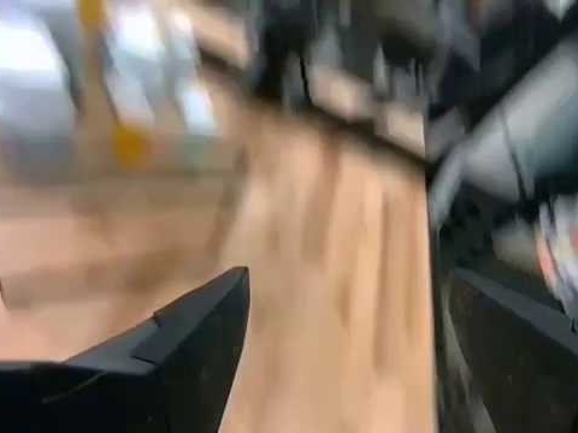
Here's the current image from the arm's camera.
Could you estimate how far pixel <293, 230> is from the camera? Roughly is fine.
0.58 metres
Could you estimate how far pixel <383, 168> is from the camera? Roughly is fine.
0.76 metres
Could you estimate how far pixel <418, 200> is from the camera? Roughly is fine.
0.74 metres
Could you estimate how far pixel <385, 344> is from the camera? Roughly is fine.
0.51 metres
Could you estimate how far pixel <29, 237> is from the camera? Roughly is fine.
0.44 metres
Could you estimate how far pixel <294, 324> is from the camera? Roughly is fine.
0.49 metres
